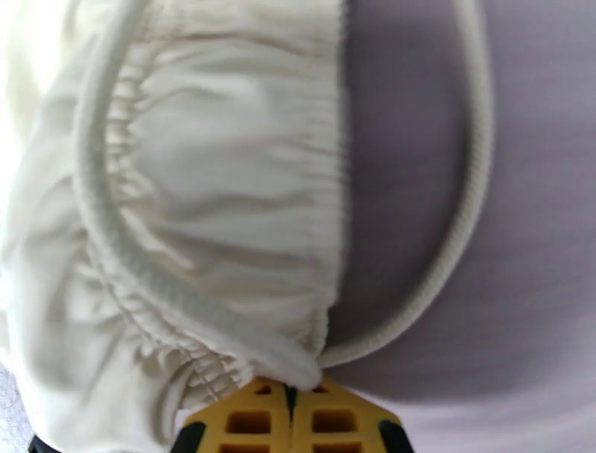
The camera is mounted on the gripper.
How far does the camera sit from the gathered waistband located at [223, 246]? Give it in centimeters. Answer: 7.8 cm
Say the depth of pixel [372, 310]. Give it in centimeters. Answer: 7.9 cm
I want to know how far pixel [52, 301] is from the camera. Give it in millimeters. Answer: 97 mm
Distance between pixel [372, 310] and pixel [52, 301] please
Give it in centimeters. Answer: 12.4 cm
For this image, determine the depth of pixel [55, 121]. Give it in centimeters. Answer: 8.4 cm
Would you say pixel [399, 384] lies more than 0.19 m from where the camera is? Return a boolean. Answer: false
